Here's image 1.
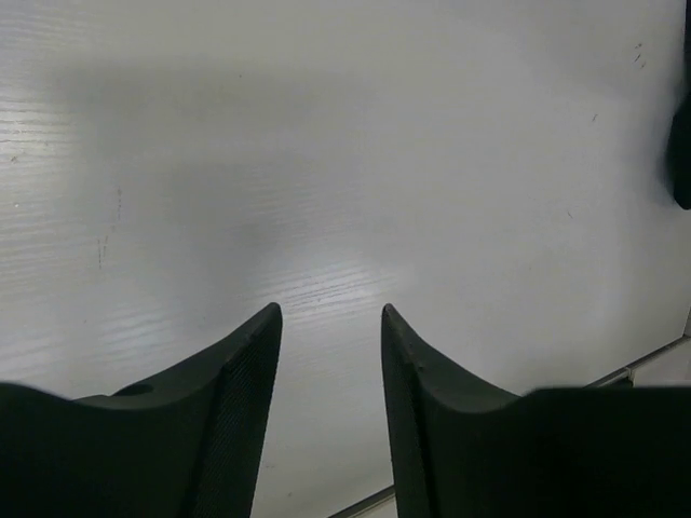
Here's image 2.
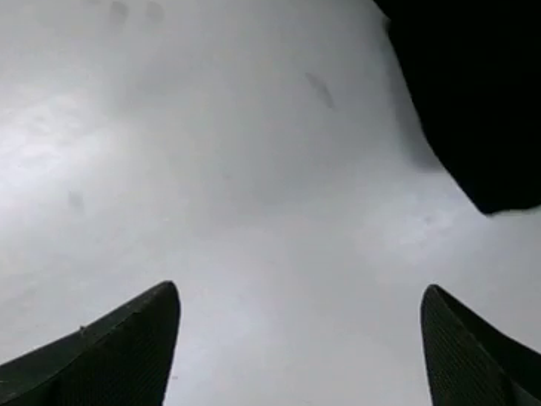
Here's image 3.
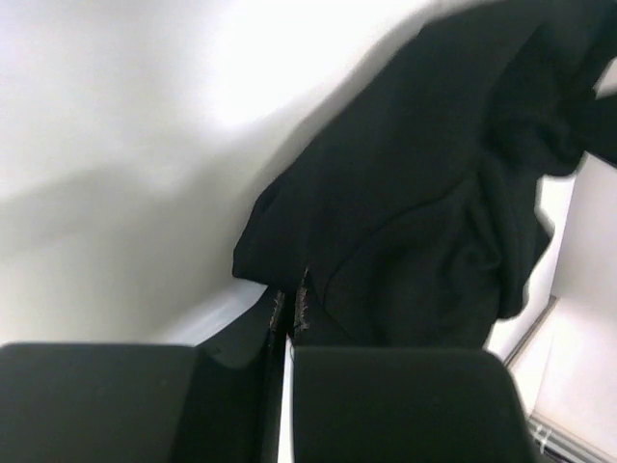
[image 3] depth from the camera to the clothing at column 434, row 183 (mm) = 191
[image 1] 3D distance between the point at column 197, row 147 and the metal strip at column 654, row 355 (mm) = 724
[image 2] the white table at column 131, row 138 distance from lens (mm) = 264
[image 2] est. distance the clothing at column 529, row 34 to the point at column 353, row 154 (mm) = 103
